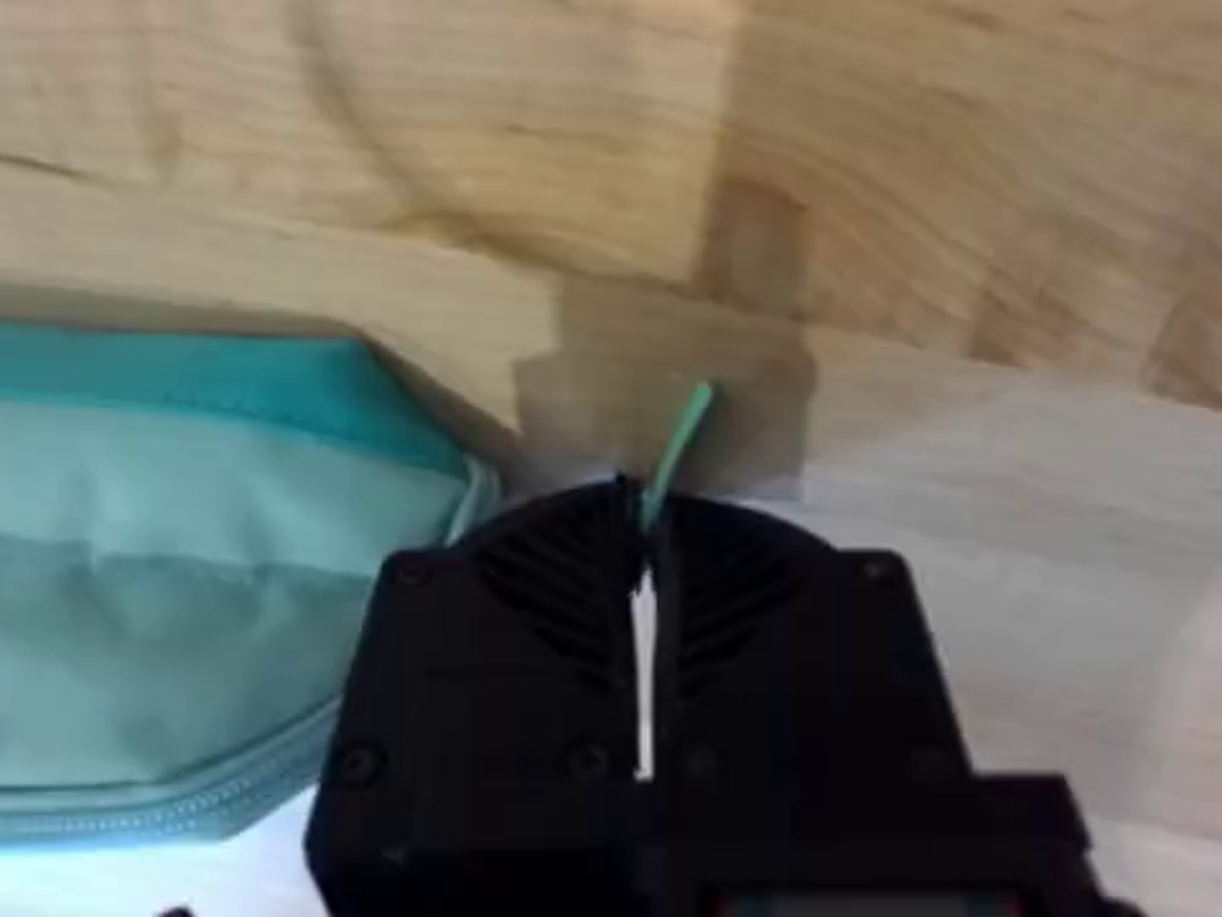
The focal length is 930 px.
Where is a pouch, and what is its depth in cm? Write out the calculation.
Location: (92, 599)
Opposite edges: (155, 334), (155, 839)
Size in pixels = 839 − 334 = 505 px
True size ≈ 10.0 cm
Distance = focal length × true size / size in pixels = 930 × 10.0 / 505 = 18.4 cm
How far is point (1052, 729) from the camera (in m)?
0.238
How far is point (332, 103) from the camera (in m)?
0.160
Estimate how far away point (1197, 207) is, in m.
0.153
